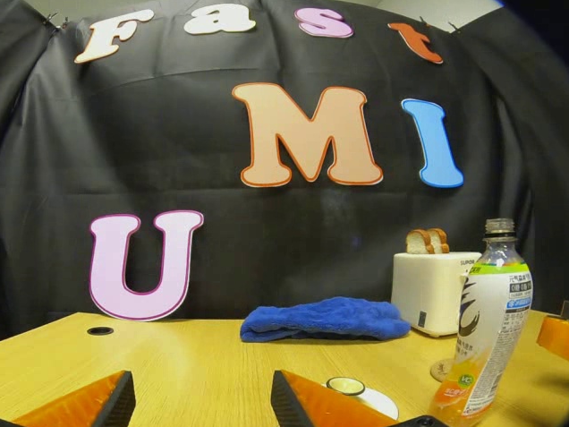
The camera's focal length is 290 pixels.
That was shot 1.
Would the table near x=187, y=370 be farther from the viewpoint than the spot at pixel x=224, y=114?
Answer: no
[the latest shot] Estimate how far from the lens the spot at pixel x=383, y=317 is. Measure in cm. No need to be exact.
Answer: 50
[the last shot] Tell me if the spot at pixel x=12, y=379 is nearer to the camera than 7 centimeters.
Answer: no
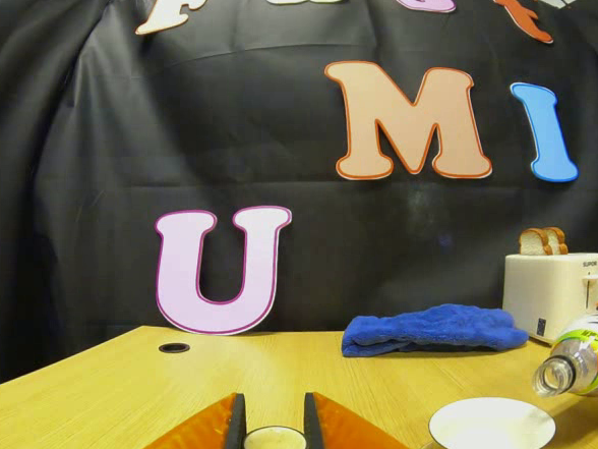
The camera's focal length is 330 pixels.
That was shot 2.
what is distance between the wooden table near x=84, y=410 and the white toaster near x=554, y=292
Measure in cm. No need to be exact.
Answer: 65
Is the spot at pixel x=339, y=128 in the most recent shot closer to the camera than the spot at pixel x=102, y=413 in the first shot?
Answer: no
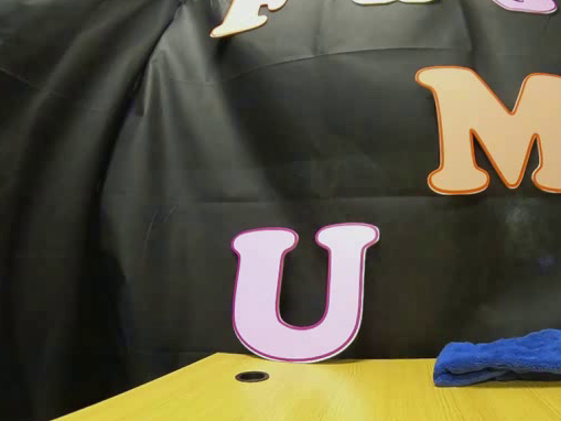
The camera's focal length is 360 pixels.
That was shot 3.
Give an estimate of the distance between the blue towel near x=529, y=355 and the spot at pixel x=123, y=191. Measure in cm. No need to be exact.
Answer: 76
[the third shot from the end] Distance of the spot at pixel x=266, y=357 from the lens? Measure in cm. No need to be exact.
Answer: 39
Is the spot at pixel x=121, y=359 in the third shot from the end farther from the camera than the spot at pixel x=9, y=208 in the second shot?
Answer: no
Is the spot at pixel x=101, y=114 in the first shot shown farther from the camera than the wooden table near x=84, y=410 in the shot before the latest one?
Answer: yes
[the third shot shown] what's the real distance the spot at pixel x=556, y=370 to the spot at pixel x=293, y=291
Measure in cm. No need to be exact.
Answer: 50
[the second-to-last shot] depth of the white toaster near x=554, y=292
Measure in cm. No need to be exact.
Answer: 39
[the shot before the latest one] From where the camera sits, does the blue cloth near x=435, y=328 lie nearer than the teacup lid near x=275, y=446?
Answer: no
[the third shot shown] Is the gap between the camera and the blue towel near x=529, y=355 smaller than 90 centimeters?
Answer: yes
